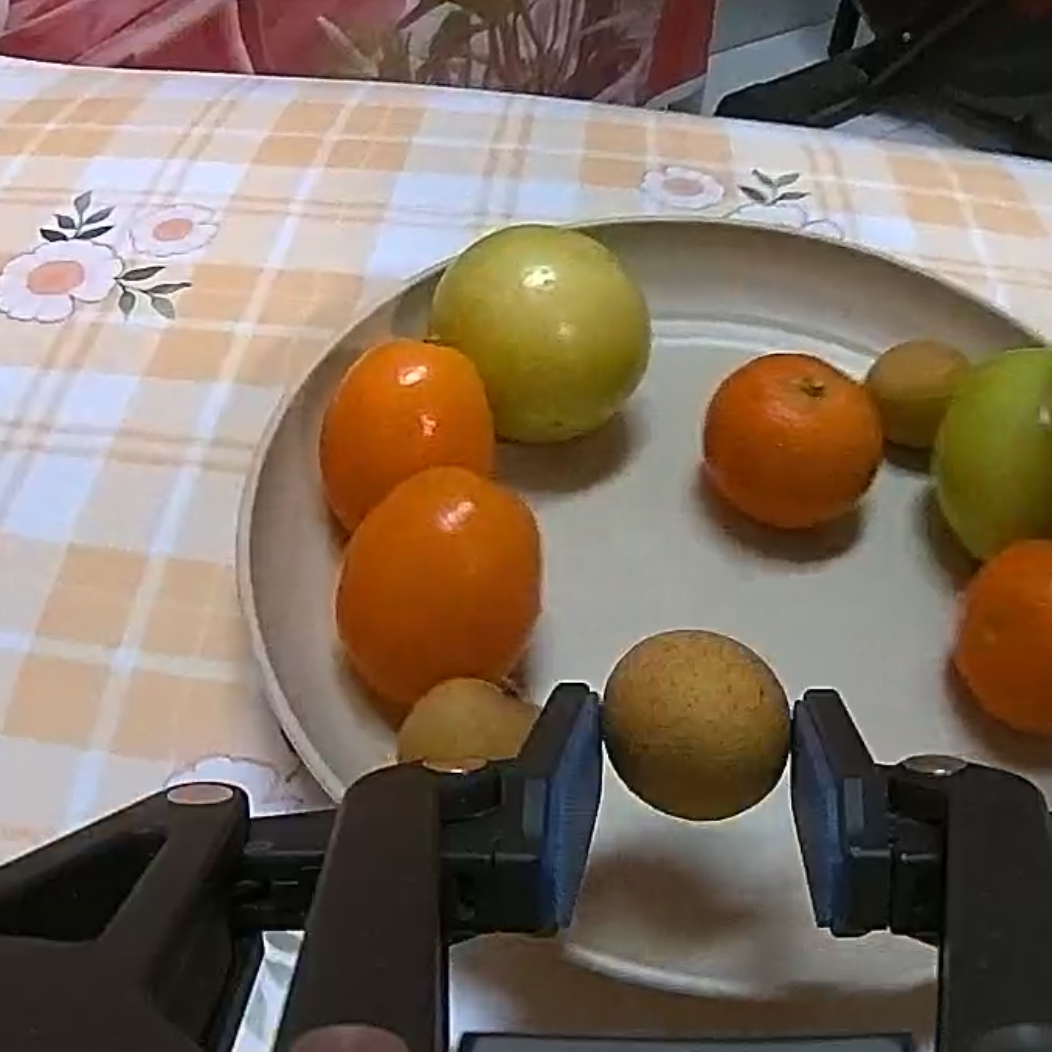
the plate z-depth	24.0 centimetres
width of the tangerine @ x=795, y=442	3.7 centimetres
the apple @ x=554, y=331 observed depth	23.6 centimetres
